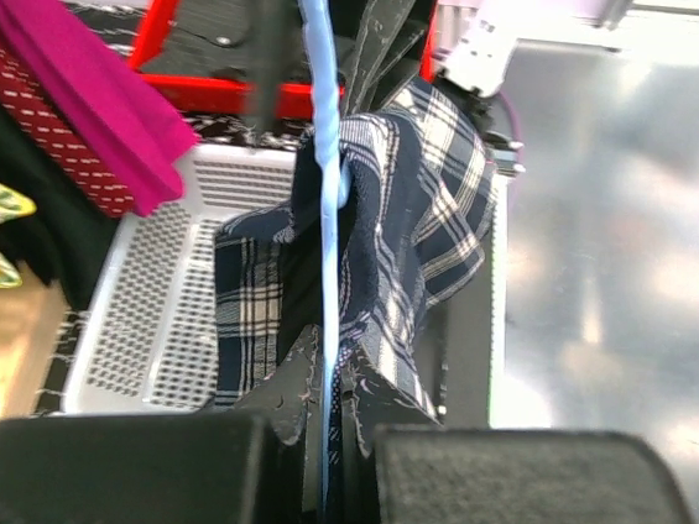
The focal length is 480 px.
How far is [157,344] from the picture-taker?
1.914 feet

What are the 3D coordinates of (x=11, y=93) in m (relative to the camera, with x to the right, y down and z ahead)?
(-0.247, -0.123, 0.348)

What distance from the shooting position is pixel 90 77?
1.407 feet

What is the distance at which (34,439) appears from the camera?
32mm

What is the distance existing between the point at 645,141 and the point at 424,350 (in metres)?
0.472

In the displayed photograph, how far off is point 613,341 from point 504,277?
0.501ft

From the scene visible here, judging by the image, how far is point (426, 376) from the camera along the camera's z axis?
578 mm

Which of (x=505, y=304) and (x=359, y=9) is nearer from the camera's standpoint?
(x=359, y=9)

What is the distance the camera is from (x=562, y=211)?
2.214 feet

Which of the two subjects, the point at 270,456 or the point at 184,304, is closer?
the point at 270,456

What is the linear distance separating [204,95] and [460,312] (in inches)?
18.65

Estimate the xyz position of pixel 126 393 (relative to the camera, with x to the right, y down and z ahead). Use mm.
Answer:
(-254, 150, 539)

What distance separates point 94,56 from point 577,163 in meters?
0.627

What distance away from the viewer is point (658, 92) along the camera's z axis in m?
0.765

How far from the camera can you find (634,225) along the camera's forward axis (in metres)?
0.664

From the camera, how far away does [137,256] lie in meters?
0.555
